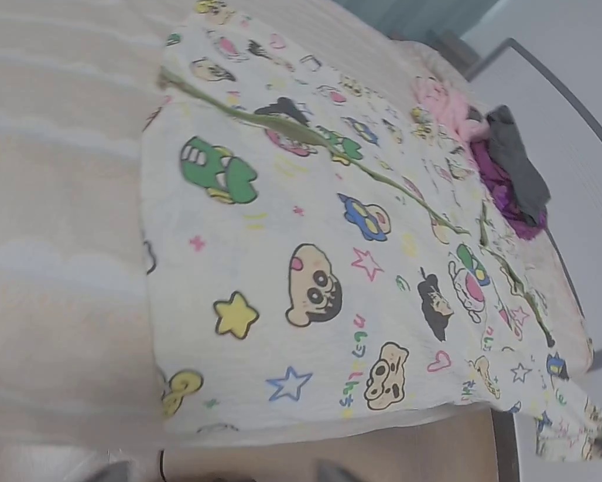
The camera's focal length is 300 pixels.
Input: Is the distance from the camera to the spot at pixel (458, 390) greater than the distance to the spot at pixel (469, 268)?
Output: No
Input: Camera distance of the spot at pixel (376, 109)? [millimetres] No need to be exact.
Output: 439
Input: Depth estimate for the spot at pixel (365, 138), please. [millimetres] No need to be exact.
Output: 342
